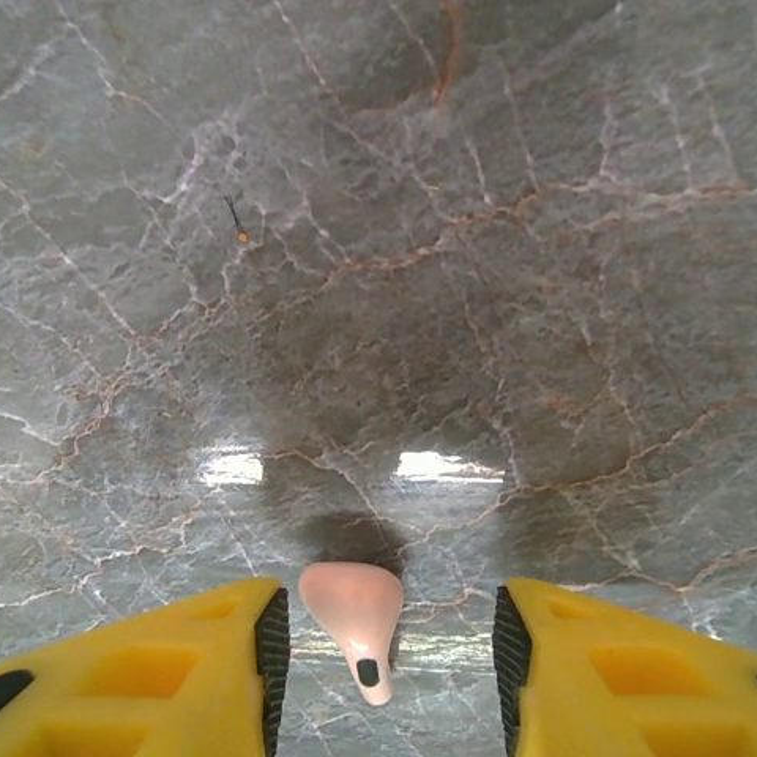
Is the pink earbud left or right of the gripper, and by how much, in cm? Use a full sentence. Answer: Lining my fingers up with the pink earbud takes a sideways move of 0.6 centimetres left.
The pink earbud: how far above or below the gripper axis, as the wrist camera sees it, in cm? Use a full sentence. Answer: On the wrist cam picture, the pink earbud is away from where the fingers aim, vertically, by 0.1 centimetres down.
